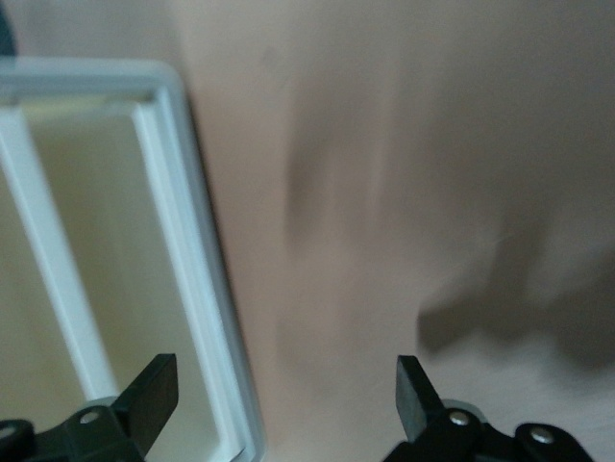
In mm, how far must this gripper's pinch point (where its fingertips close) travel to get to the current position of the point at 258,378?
107

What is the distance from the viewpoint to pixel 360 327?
175 mm

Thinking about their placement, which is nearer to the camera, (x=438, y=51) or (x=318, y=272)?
(x=438, y=51)

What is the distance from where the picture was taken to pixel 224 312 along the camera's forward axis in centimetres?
25.3

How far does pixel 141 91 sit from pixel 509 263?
203mm

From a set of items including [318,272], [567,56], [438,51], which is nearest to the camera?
[567,56]

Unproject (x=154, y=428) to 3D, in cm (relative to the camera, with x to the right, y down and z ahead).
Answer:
(-5.5, 6.8, 12.9)

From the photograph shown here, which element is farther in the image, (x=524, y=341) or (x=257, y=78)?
(x=257, y=78)

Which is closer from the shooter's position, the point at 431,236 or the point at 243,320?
the point at 431,236

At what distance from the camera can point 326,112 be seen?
15.4 centimetres

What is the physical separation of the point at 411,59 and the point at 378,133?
0.090ft

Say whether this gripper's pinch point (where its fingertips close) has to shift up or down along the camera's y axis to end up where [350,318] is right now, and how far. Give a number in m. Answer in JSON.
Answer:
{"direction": "up", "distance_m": 0.023}

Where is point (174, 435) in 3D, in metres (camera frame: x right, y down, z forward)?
(-0.097, 0.143, 0.264)

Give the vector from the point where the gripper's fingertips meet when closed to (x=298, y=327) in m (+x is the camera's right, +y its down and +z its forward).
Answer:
(0.003, -0.010, 0.046)

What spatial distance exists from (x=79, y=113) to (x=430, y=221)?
184mm

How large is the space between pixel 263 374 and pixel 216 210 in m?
0.116

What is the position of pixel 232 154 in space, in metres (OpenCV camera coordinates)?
(-0.044, -0.045, 0.209)

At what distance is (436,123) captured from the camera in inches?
4.86

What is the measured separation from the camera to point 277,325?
22.5 centimetres

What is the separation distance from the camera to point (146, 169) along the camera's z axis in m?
0.231

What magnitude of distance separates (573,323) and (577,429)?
0.037 m

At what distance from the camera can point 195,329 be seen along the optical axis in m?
0.254

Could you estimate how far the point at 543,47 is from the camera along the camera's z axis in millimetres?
98

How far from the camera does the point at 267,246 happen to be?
21.0 cm

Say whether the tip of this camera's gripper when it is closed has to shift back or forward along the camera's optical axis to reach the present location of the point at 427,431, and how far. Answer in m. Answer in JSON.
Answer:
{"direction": "back", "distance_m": 0.065}

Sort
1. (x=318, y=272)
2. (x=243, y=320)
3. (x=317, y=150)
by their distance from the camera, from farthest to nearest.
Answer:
(x=243, y=320), (x=318, y=272), (x=317, y=150)

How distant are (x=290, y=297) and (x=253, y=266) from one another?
34 millimetres
